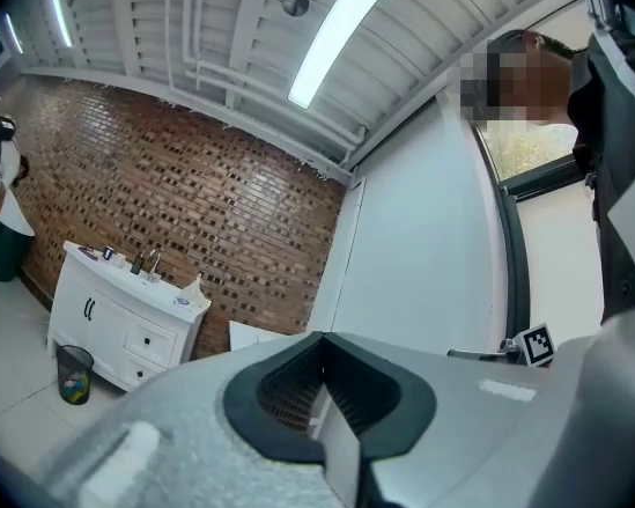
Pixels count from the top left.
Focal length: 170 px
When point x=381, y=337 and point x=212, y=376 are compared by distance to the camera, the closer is point x=212, y=376.
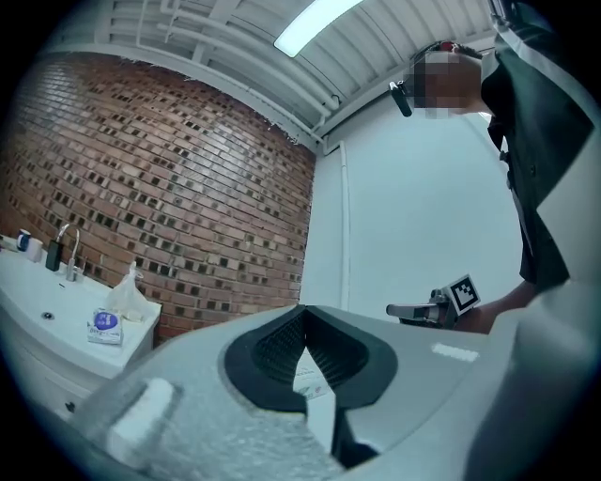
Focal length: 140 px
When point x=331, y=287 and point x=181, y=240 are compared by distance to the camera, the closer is point x=181, y=240.
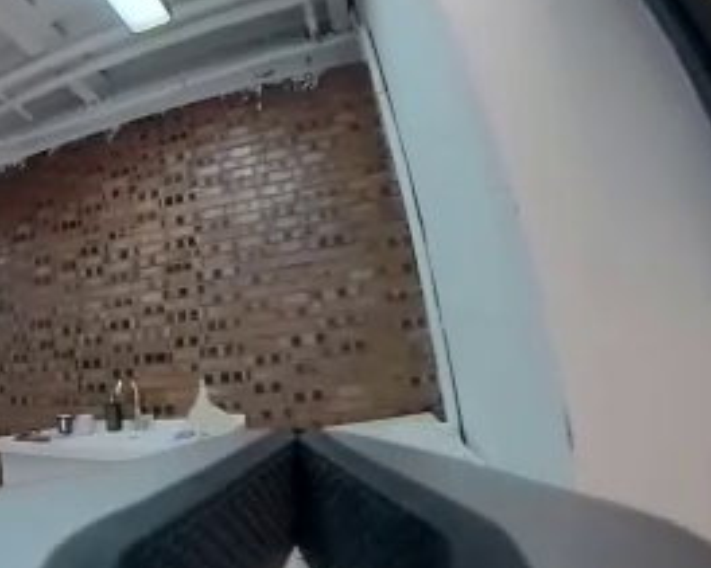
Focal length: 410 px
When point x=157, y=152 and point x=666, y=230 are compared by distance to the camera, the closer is point x=666, y=230.
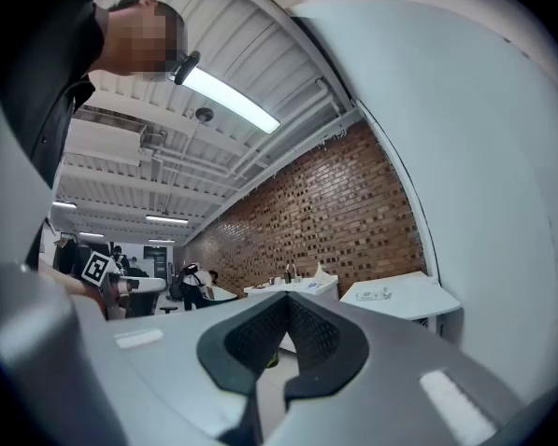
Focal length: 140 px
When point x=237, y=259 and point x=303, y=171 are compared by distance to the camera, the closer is point x=303, y=171.
